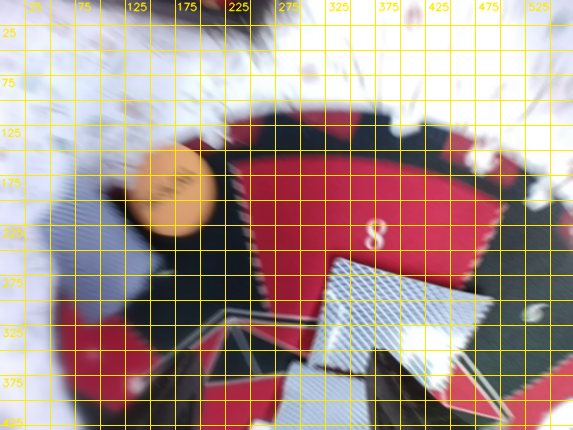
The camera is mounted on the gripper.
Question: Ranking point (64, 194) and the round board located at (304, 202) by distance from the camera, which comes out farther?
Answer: point (64, 194)

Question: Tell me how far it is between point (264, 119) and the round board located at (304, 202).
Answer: 44 millimetres

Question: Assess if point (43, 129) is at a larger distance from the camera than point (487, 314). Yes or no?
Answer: yes

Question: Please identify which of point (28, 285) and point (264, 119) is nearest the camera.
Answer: point (264, 119)

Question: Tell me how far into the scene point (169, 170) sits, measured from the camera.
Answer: 151 millimetres

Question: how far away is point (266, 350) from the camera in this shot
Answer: 159 millimetres

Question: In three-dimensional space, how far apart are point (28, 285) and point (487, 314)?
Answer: 346 millimetres

